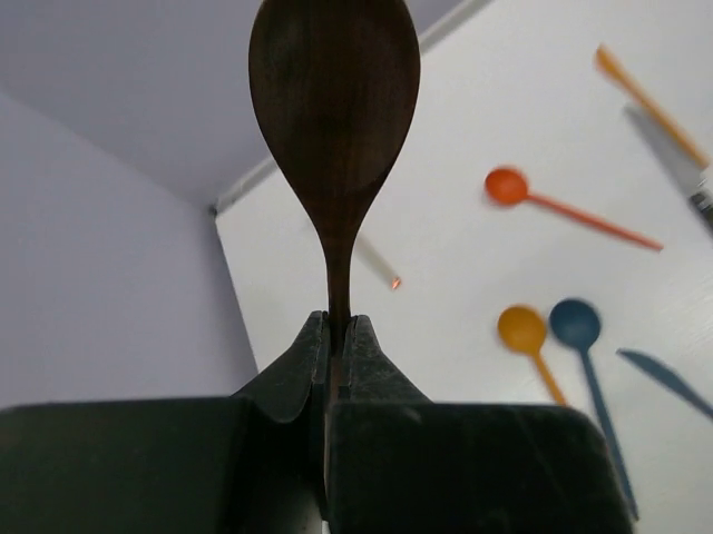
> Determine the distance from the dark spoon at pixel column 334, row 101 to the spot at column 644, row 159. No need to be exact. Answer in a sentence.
That's roughly 17 in.
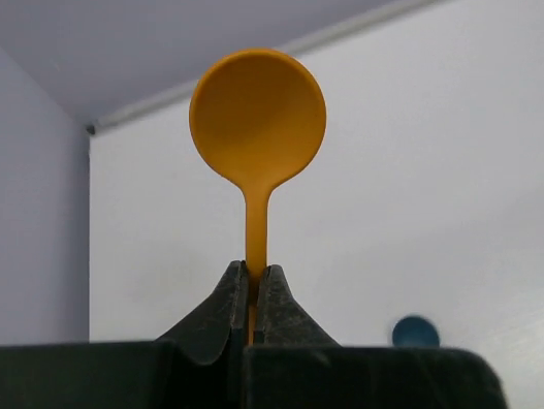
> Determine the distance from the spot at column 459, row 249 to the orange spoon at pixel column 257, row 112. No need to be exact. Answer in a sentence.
That's roughly 13 in.
